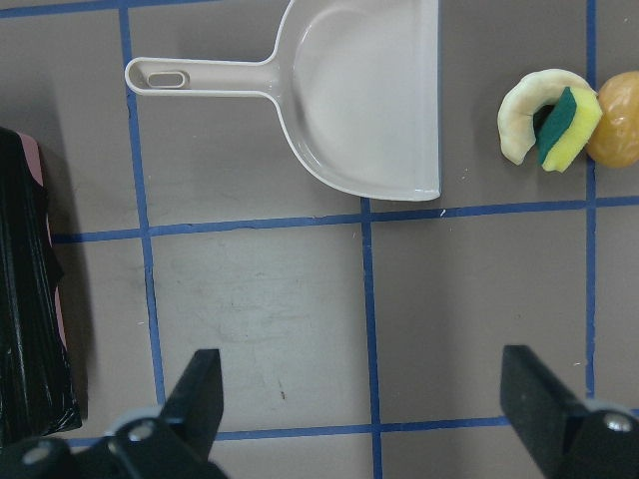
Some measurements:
**How far must the jaws travel forward to reach the level of the yellow-and-green sponge at x=564, y=134 (centimeters)?**
Roughly 29.7 cm.

**How far ahead, along the approach direction, is the dustpan handle at x=167, y=77 from the gripper fingers (centimeters)?**
Roughly 27.8 cm.

**What vertical offset, in the gripper frame, lies between the yellow-and-green sponge at x=564, y=134 and the gripper's approach axis (centimeters)?**
Up 7.6 cm.

**left/right distance from the fingertips to the yellow-and-green sponge at x=564, y=134
Give it in centimeters.**
Right 20.1 cm.

**Which direction and how far sideways to align the fingertips with the dustpan handle at x=167, y=77 (centimeters)?**
Left 15.8 cm.

**In the gripper's frame of reference, is the dustpan handle at x=167, y=77 up or down from the jaws' axis, and how much (centimeters)?**
Up 12.5 cm.

